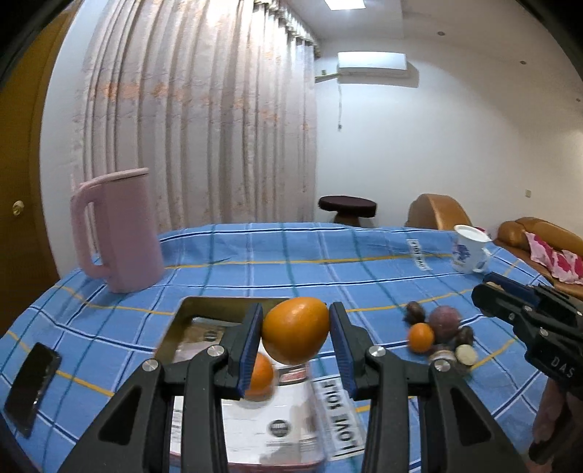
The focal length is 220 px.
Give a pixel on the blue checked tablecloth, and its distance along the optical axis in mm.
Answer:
[292, 262], 452 mm

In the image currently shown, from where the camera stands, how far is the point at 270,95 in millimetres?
1523

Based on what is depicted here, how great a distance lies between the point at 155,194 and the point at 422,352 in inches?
45.16

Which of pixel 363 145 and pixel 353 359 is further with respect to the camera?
pixel 363 145

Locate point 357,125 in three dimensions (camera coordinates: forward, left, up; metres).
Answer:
(2.274, -0.752, 1.482)

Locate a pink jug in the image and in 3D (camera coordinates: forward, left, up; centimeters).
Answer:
(120, 229), at (29.6, 29.2, 3.6)

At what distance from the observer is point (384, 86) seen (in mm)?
1933

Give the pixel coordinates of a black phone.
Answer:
(31, 389)

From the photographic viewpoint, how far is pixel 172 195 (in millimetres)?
1046

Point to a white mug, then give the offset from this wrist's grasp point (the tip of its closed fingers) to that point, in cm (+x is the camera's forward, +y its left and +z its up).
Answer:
[468, 249], offset (27.1, -40.4, 3.7)

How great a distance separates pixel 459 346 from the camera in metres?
0.194

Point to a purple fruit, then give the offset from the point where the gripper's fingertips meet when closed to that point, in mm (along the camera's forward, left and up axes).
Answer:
(443, 319), offset (98, -192, -53)

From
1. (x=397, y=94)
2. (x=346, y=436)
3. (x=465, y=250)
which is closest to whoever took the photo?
(x=346, y=436)

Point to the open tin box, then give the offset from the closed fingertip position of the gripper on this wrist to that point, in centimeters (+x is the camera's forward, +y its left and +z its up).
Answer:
(190, 309), offset (13.5, 13.6, -4.3)

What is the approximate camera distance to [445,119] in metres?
1.775

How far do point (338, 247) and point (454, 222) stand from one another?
3.820 ft

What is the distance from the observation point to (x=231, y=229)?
0.485 meters

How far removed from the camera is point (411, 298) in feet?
1.125

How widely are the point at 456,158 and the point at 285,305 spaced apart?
2.796 m

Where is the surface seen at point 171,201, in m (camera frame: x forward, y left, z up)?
(1.045, 0.646, 0.264)

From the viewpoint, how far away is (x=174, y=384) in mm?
63

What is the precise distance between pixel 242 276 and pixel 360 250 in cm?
25.5

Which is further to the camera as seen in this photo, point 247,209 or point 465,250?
point 247,209
